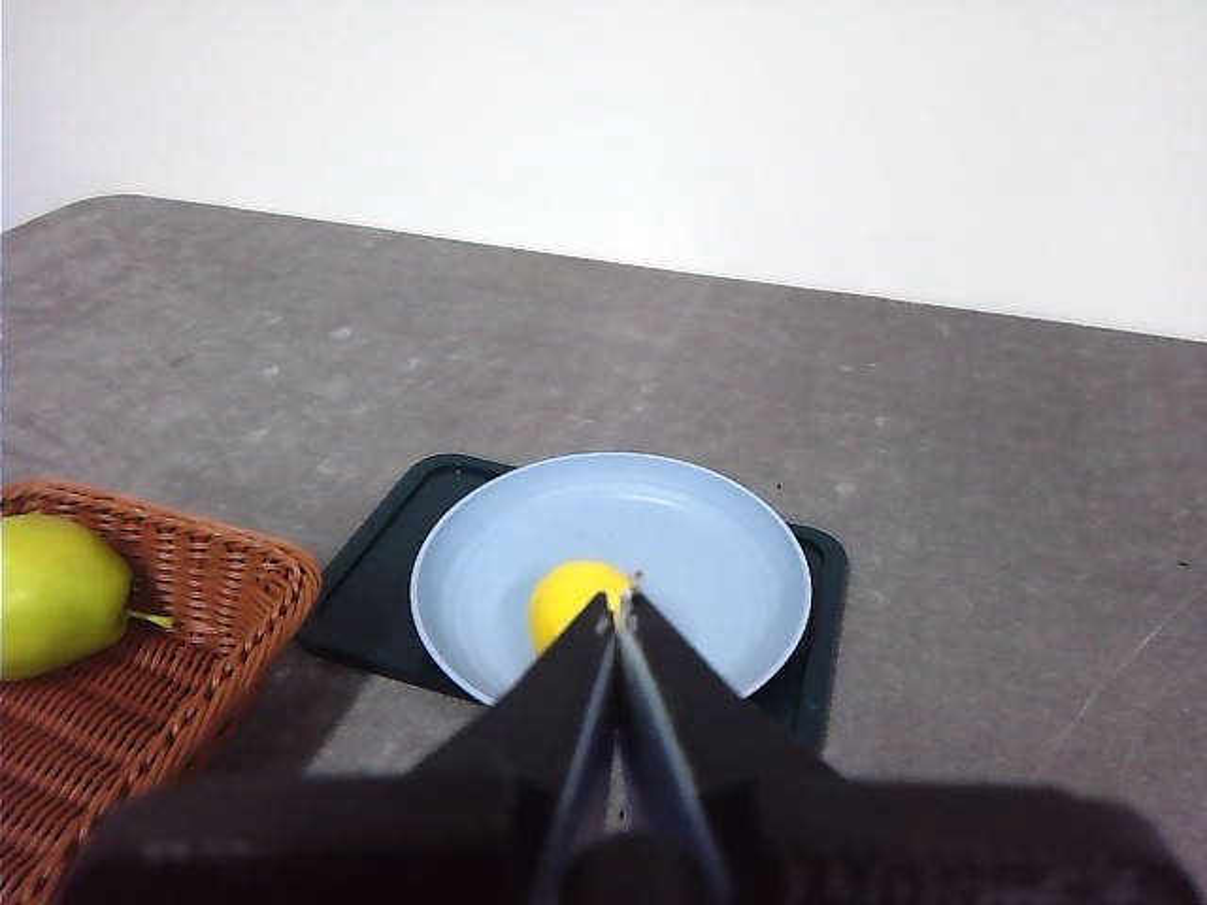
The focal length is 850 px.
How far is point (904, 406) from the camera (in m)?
0.61
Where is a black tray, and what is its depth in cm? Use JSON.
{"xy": [363, 626], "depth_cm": 43.1}
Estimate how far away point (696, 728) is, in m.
0.09
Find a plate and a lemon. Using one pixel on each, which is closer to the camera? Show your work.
Plate: pixel (723, 564), depth ≈ 46.0 cm
Lemon: pixel (572, 585), depth ≈ 38.3 cm
Comparison: 38.3 < 46.0
Closer to the camera: lemon
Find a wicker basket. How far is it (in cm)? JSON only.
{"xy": [99, 730], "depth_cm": 38.0}
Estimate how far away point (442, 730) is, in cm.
39.1
